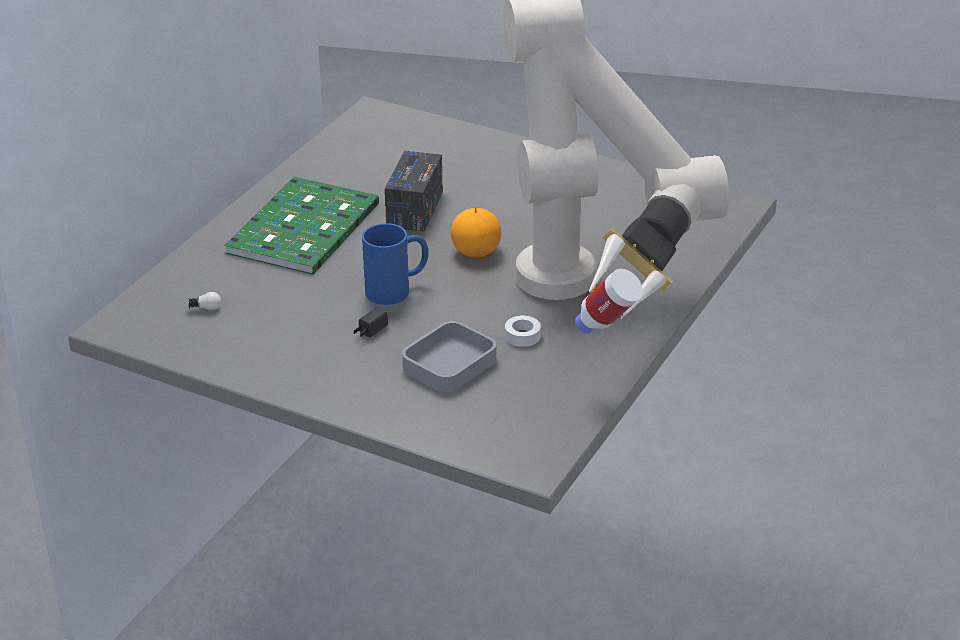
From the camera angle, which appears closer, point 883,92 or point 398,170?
point 398,170

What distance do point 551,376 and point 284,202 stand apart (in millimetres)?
628

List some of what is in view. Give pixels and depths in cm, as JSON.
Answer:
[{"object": "book", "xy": [302, 225], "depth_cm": 287.1}]

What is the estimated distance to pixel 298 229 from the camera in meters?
2.862

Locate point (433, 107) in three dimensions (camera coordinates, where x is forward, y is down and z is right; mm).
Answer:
(4811, -575, -126)

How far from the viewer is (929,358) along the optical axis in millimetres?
3856

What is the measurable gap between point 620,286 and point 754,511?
118.1cm

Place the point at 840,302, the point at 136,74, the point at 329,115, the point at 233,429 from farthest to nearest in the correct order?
the point at 329,115 > the point at 840,302 > the point at 233,429 > the point at 136,74

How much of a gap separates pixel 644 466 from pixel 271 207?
105.0 cm

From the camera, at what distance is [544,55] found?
8.513ft

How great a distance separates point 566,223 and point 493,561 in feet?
2.984

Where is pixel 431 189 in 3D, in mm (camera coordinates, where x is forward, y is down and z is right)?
(2893, -212, -79)

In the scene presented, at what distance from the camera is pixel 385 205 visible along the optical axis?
2.869 metres

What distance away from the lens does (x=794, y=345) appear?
153.53 inches

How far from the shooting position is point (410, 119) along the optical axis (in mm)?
3191

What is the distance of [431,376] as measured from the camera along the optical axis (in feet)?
8.295

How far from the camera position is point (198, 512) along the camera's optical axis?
333.5 cm

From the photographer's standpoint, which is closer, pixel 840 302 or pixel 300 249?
pixel 300 249
